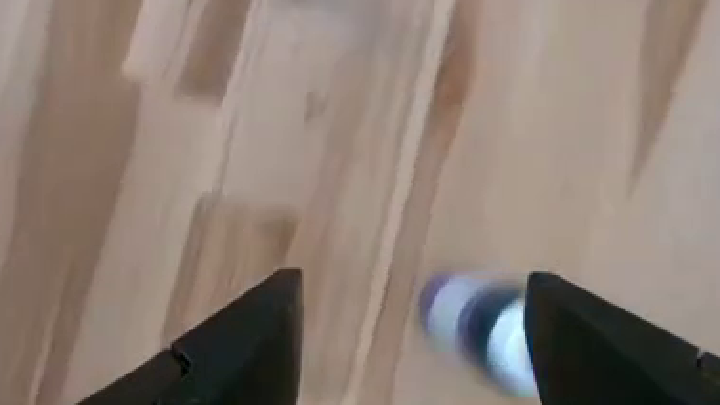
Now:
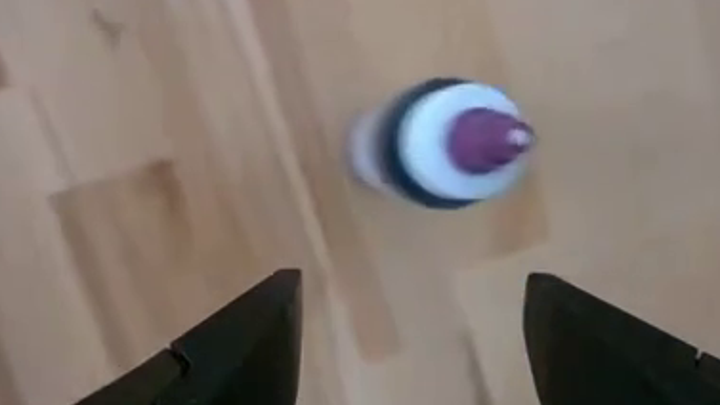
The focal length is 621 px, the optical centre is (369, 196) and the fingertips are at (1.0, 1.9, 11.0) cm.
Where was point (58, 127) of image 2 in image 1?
[235, 150]
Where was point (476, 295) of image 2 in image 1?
out of view
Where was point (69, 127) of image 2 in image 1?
[243, 155]
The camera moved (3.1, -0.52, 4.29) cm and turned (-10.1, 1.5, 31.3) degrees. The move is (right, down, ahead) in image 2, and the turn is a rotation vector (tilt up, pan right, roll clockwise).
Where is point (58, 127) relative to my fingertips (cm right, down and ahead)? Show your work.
In image 1: (235, 150)
Lens distortion: small
Corrected for the turn = (235, 150) rotated by (10.1, -1.5, -31.3) degrees = (182, 126)
Shift in x = 182 − 58 = 124 px
Pixels from centre = 182 − 369 = -187 px
Depth = (focal length × move right − pixels from centre × move ahead) ÷ shift = (621 × 3.1 − (-187) × 4.29) ÷ 124 = (1925.1 − (-802.23)) ÷ 124 = 2727.33 ÷ 124 = 22.0 cm
Right of the camera = (x − centre x) × depth ÷ focal length = (58 − 369) × 22.0 ÷ 621 = -11.0 cm
Down from the camera = (y − centre y) × depth ÷ focal length = (127 − 196) × 22.0 ÷ 621 = -2.4 cm
Offset = (right, down, depth) − fingertips = (-11.0, -2.4, 22.0) − (1.0, 1.9, 11.0) = (-12.0, -4.3, 11.0) cm
If I closed now, would that point be between the fingertips? no
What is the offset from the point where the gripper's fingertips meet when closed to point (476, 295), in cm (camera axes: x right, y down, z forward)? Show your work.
In image 1: out of view, so can't triangulate
Depth ≈ 24.2 cm
Right of the camera = (x − centre x) × depth ÷ focal length = (476 − 369) × 24.2 ÷ 621 = 4.2 cm
Down from the camera = (y − centre y) × depth ÷ focal length = (295 − 196) × 24.2 ÷ 621 = 3.9 cm
Offset = (right, down, depth) − fingertips = (4.2, 3.9, 24.2) − (1.0, 1.9, 11.0) = (3.2, 2.0, 13.2) cm
If I closed now, would that point be between the fingertips? no
